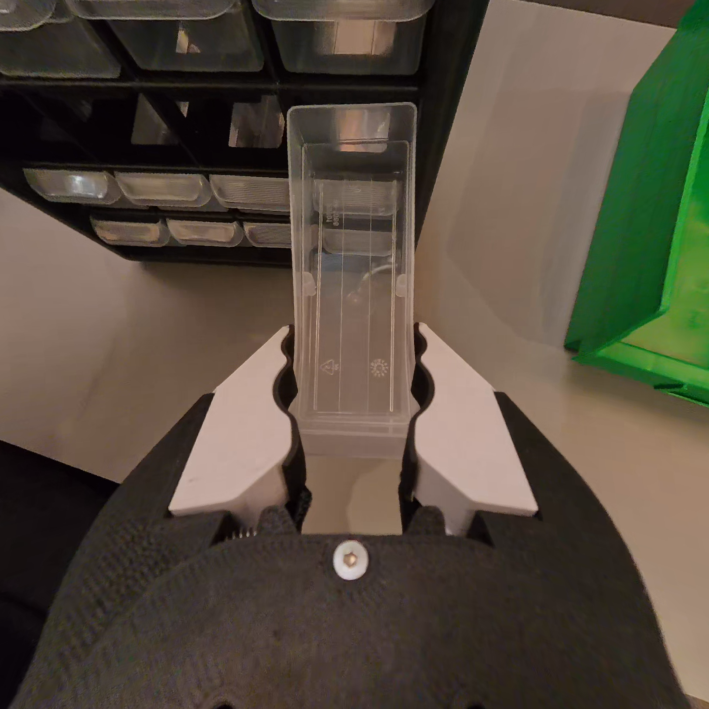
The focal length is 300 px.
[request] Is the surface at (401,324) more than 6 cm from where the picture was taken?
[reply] yep
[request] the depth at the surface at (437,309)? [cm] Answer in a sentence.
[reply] Seen from the camera, the surface at (437,309) lies at a depth of 26.6 cm.
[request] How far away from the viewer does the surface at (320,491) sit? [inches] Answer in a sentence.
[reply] The camera sees the surface at (320,491) at a depth of 9.8 in.
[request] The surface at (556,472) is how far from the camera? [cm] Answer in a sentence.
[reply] The surface at (556,472) is at a depth of 6.8 cm.
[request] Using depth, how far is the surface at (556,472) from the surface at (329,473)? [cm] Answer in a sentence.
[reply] The 3D distance between the surface at (556,472) and the surface at (329,473) comes to 20.7 cm.
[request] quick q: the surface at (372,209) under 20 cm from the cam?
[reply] yep
